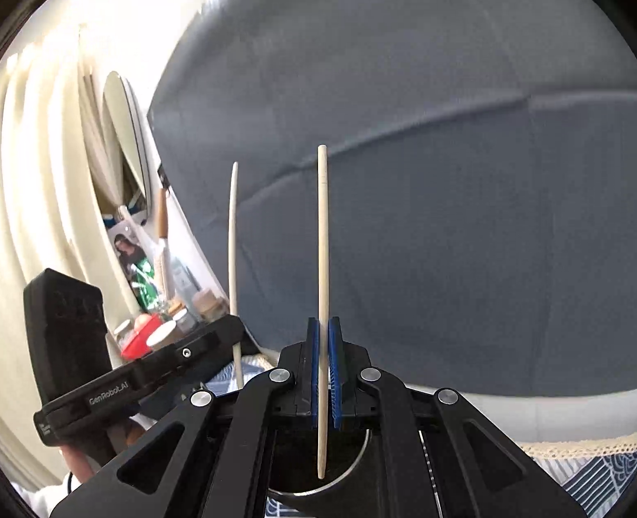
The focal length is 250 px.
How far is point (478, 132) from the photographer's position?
0.127 m

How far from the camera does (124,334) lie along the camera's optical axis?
75.5 cm

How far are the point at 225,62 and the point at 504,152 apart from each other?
29.9 centimetres

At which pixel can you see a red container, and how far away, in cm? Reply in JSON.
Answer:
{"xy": [141, 335], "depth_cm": 52.0}

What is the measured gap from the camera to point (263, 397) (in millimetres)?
69

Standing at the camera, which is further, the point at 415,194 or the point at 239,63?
the point at 239,63

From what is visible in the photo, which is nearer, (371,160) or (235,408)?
(235,408)

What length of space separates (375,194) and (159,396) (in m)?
0.591

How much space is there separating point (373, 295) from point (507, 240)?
0.152m

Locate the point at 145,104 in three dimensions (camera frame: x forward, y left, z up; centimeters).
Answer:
(39.6, 39.6, 35.7)

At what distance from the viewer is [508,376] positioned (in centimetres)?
19.5

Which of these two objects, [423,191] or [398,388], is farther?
[423,191]

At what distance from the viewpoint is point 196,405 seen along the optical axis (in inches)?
2.44

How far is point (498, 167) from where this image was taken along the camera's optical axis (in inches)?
5.09

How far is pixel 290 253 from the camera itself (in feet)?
1.034

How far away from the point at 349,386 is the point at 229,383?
19.76 inches

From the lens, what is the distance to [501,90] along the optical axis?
0.100 meters

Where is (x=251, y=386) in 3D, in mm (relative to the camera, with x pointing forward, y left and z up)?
(74, 22, -42)
